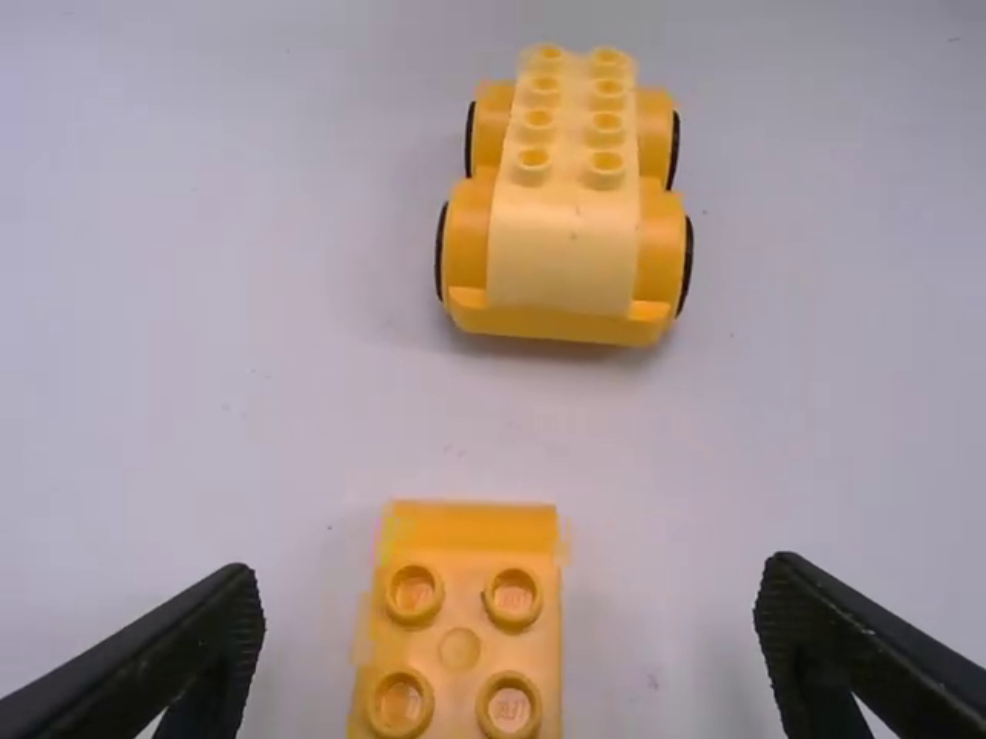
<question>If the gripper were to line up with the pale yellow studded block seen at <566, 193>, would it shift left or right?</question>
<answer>Right.</answer>
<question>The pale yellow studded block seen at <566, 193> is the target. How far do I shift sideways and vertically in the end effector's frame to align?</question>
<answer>0.012 metres right and 0.051 metres up.</answer>
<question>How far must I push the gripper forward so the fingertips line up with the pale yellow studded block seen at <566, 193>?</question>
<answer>0.063 metres.</answer>
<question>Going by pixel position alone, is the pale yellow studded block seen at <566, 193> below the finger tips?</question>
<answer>No.</answer>
